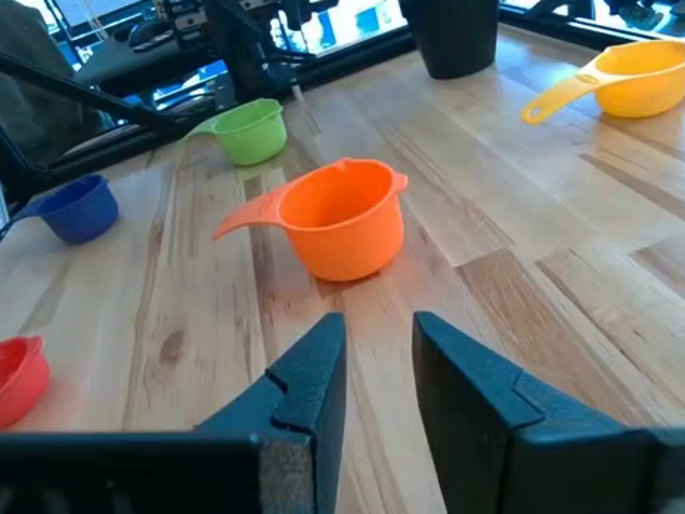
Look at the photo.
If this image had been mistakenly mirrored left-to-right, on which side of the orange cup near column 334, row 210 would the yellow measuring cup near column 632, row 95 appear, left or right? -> left
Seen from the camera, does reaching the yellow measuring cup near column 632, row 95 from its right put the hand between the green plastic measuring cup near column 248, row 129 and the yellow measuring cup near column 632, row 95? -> no
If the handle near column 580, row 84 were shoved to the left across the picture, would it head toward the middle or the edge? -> the middle
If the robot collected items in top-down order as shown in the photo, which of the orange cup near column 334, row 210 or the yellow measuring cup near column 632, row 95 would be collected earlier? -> the yellow measuring cup
